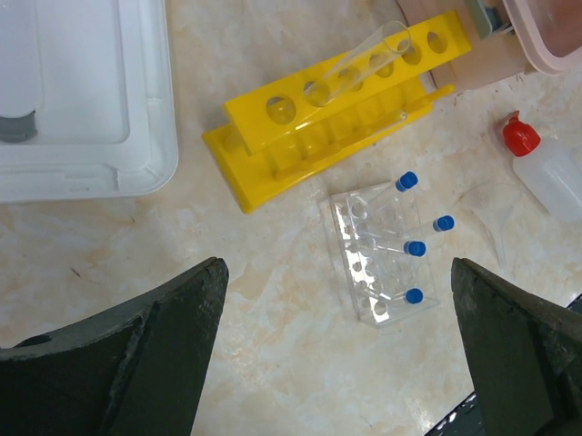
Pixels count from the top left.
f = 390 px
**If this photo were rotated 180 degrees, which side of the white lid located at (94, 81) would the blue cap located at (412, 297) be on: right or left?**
Left

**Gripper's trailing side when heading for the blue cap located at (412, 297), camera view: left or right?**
Left

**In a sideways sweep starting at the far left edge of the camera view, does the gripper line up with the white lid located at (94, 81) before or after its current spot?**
Before

